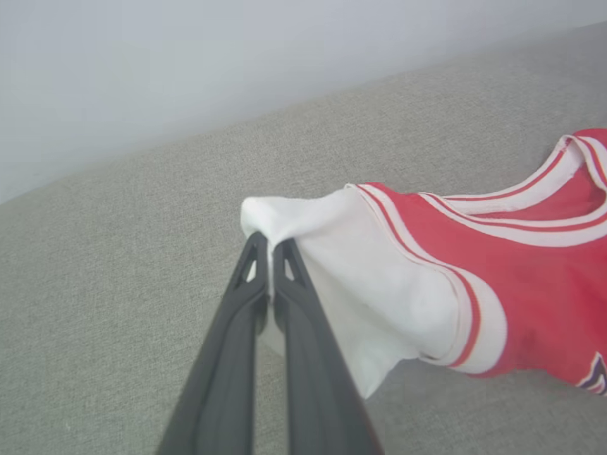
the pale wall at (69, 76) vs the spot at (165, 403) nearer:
spot at (165, 403)
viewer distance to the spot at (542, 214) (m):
0.24
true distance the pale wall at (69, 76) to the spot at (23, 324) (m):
0.35
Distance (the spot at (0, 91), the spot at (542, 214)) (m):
0.65
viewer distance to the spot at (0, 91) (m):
0.38
